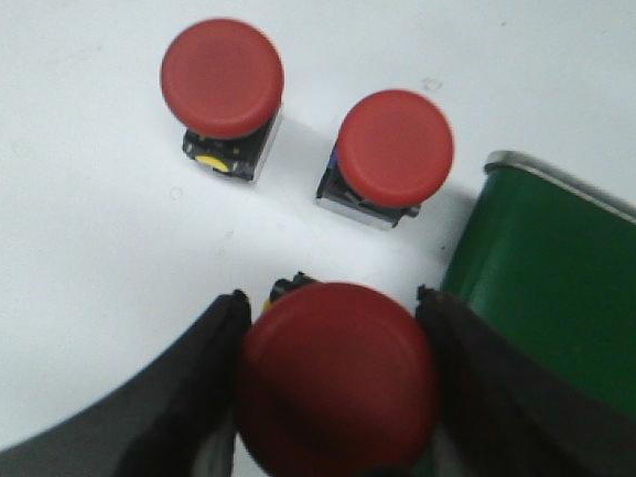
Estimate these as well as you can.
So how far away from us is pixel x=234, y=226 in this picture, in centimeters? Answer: Its depth is about 24.0 centimeters.
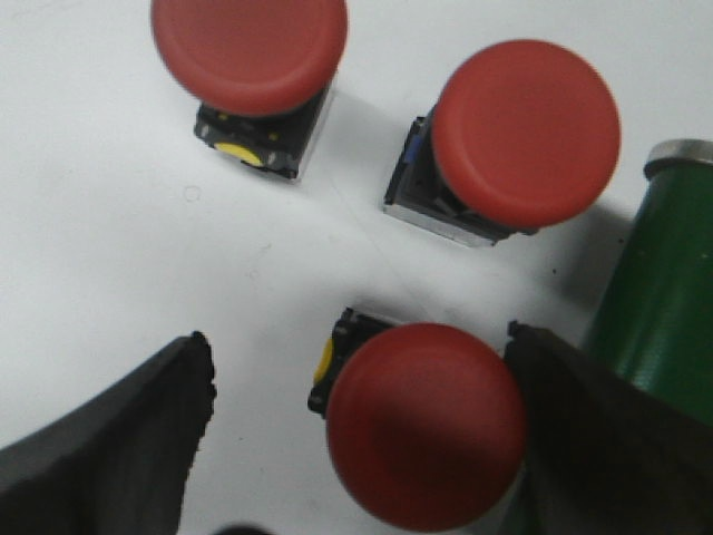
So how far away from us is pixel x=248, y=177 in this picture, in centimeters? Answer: Its depth is about 17.9 centimeters.
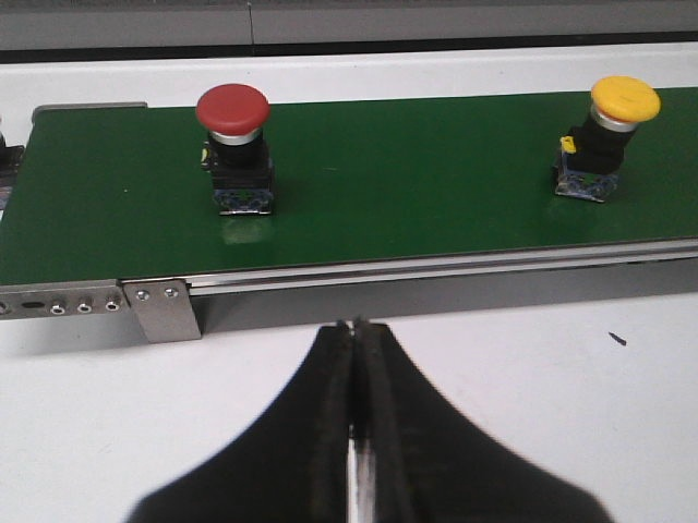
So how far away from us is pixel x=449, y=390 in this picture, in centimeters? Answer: Its depth is about 34.4 centimeters.
